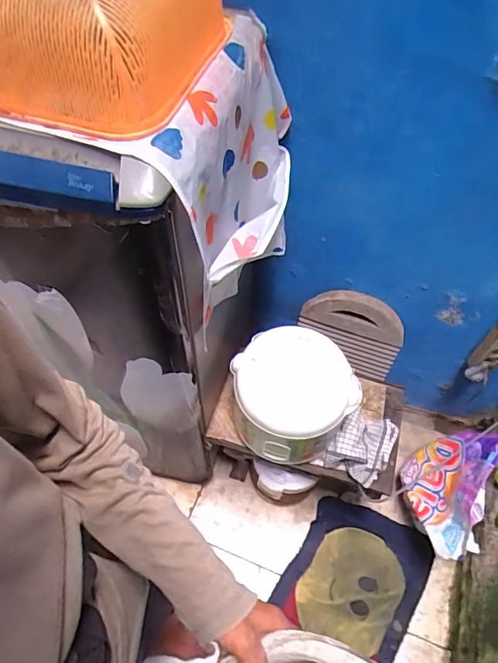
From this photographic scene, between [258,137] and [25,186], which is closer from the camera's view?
[25,186]

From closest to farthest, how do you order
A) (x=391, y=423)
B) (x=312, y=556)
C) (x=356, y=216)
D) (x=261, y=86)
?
(x=261, y=86)
(x=356, y=216)
(x=391, y=423)
(x=312, y=556)

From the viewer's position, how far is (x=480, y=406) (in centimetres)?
144.2

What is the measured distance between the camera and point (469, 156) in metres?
0.849

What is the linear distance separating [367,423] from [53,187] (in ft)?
3.005

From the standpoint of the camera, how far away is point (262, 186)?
2.847 ft

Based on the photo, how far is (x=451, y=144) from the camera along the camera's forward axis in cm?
85.0

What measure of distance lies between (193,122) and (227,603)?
0.540 m

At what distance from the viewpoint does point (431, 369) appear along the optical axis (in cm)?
138.4

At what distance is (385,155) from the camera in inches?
36.70

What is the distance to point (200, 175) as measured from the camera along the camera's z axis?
57.9 cm

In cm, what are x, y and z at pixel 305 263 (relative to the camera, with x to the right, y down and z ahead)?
(15.0, -18.1, 120.0)

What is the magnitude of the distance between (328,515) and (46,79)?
1289mm

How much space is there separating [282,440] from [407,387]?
2.417 feet

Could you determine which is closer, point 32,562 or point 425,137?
point 32,562

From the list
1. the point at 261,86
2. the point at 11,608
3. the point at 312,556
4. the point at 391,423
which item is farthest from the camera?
the point at 312,556

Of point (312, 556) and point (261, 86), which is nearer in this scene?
point (261, 86)

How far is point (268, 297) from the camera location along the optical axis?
1285 mm

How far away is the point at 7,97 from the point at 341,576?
1358mm

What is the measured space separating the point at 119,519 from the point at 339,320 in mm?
914

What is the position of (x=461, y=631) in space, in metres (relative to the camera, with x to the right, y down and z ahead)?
(0.558, 0.789, 1.194)

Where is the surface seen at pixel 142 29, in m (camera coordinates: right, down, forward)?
(-0.114, -0.324, 0.488)

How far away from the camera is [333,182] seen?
1.011 metres
